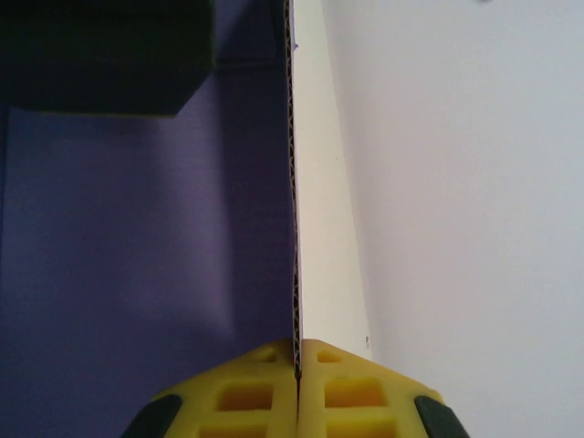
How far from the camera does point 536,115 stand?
1.385 ft

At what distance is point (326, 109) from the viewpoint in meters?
0.442

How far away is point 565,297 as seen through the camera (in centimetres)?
45.0

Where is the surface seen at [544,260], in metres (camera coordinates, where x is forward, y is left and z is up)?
(0.452, -0.321, -0.054)

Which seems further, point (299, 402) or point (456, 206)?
point (456, 206)

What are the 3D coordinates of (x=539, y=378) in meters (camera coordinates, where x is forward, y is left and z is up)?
(0.486, -0.338, -0.220)

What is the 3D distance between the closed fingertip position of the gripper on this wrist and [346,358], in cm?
1.9

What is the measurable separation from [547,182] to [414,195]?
15.9 centimetres

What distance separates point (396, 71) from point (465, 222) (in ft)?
0.743

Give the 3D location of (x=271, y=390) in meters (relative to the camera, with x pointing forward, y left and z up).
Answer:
(0.068, 0.004, -0.033)

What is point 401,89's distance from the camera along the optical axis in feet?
1.592

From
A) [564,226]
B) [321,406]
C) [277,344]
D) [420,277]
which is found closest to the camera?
[321,406]

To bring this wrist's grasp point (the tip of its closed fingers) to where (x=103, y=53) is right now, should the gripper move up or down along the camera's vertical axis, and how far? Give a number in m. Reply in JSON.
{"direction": "up", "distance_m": 0.067}

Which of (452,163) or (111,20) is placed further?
(452,163)

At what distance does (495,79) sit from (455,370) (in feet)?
1.363

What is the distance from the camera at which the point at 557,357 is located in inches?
18.49

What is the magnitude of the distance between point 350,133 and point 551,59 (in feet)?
0.821

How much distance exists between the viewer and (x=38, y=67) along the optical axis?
0.071 meters

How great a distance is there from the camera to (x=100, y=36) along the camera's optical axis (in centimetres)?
6.5

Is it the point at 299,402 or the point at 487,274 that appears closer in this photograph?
the point at 299,402

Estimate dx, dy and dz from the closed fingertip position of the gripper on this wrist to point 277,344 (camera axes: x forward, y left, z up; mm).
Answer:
(-8, 5, 5)

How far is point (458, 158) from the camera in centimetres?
47.2

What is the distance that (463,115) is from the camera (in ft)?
1.504

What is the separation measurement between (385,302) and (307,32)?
40.3 cm

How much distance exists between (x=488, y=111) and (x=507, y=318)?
280 mm

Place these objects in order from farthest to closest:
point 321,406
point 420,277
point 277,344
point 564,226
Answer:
point 420,277, point 564,226, point 277,344, point 321,406

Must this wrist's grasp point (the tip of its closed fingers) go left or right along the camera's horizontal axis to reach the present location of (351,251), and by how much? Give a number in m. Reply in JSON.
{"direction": "right", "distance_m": 0.080}
